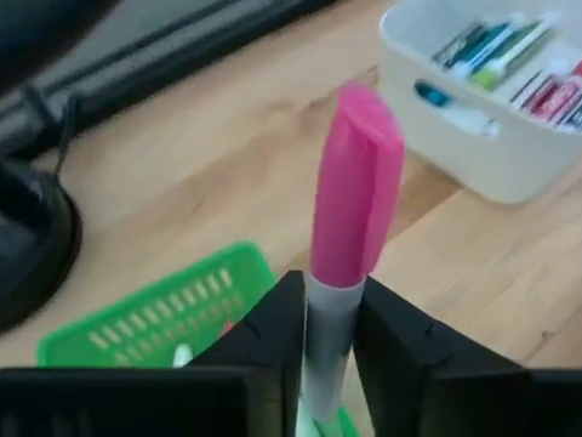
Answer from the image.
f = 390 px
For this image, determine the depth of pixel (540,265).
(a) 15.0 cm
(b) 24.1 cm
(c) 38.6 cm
b
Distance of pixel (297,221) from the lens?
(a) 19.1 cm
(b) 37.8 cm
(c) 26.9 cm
c
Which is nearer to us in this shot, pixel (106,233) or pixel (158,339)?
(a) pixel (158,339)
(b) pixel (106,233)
a
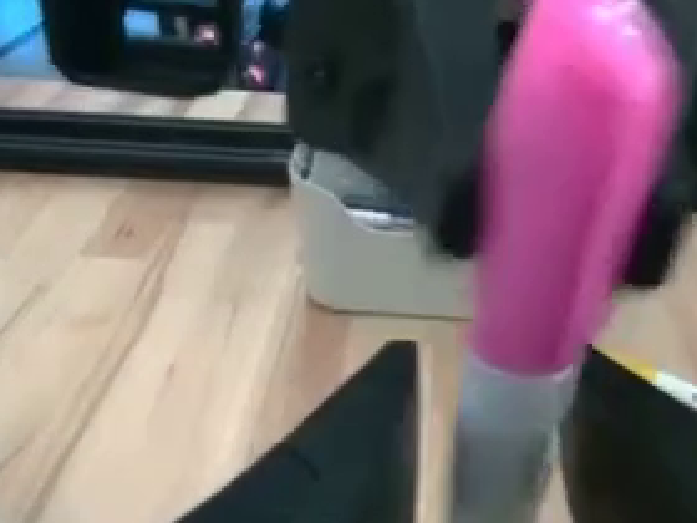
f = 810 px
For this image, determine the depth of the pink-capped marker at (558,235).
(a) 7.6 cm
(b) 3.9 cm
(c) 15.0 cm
a
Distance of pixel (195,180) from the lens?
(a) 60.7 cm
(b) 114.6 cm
a
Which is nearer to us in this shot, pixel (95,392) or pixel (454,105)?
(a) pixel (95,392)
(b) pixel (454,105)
b
